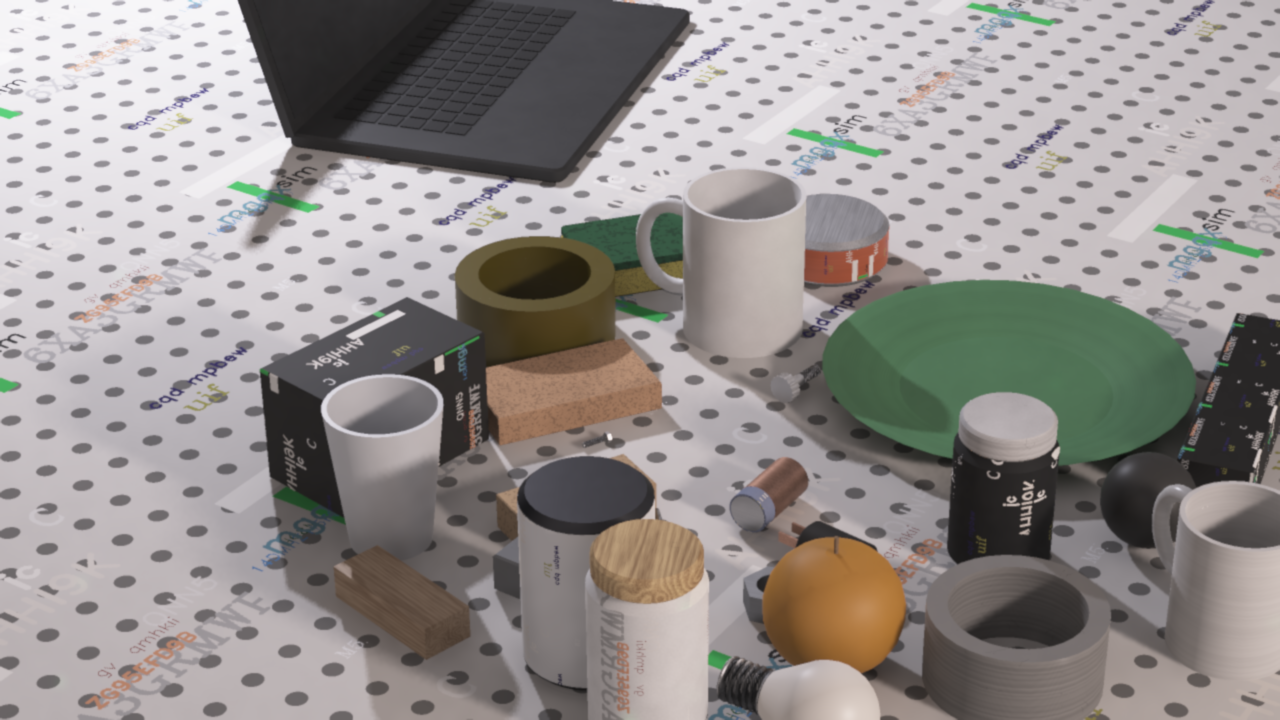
1. I need to know which is nearer the camera, the bolt at (791, 383) or the point at (1266, 533).
the point at (1266, 533)
2. I need to know which is nearer the camera, the can at (843, 240) or the cup at (386, 460).
the cup
3. The plate at (1011, 347) is how far from the camera?
about 1.70 meters
4. Would the point at (753, 250) be more than 3 meters from the camera in this shot? (Y/N)
N
5. closer one? the point at (377, 563) / the point at (785, 347)
the point at (377, 563)
